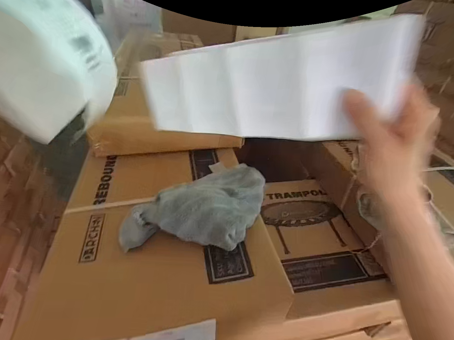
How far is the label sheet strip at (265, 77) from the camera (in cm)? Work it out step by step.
Opposite edges: (148, 109), (415, 65)
True size ~ 32.0 cm
Apparent size = sqrt((415 - 148)**2 + (109 - 65)**2) = 271 px
Focal length ~ 240 px
Distance = focal length * true size / apparent size = 240 * 32.0 / 271 = 28.3 cm
